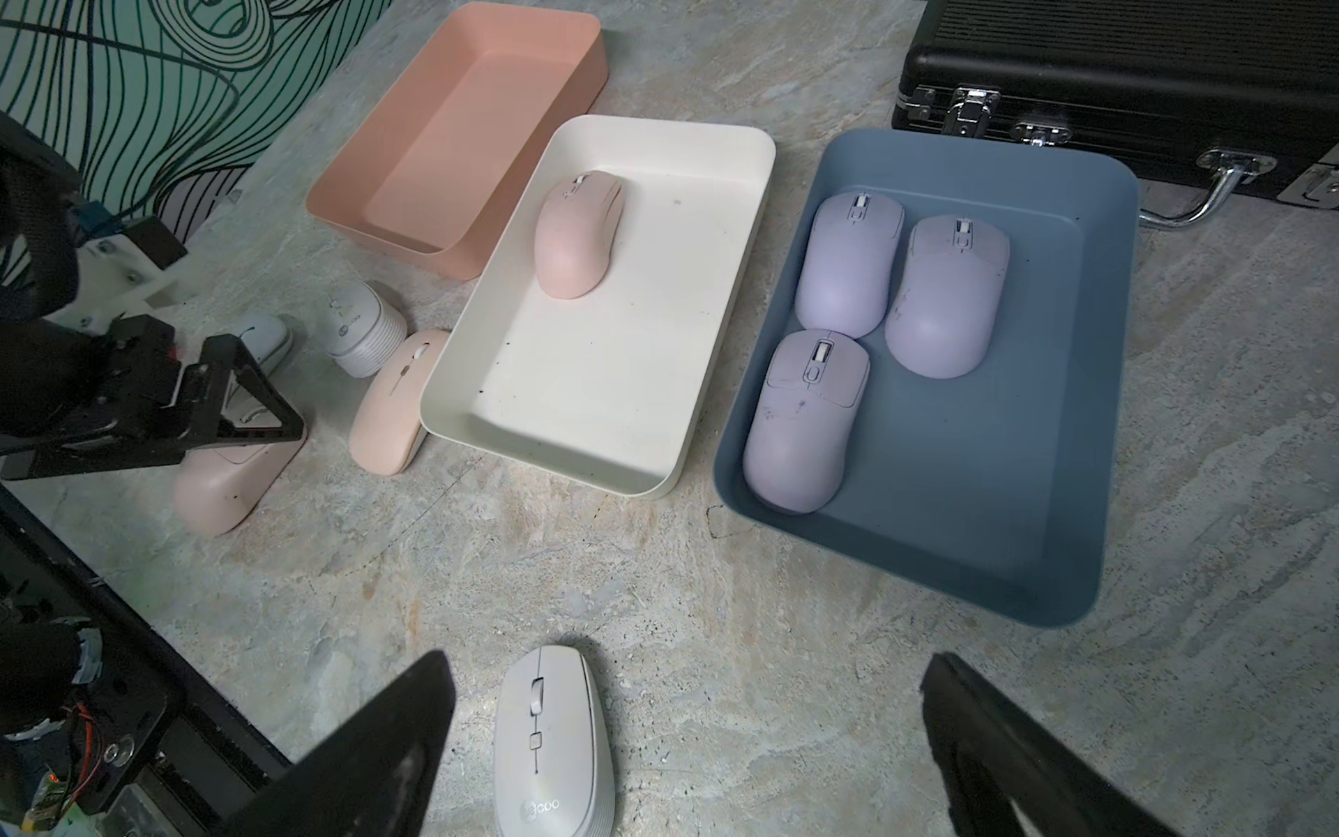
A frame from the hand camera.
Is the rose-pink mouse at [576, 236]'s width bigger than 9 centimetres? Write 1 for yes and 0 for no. 0
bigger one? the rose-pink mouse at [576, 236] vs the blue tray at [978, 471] the blue tray
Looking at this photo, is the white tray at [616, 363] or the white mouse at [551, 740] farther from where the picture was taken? the white tray
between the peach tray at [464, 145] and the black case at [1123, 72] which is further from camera the peach tray
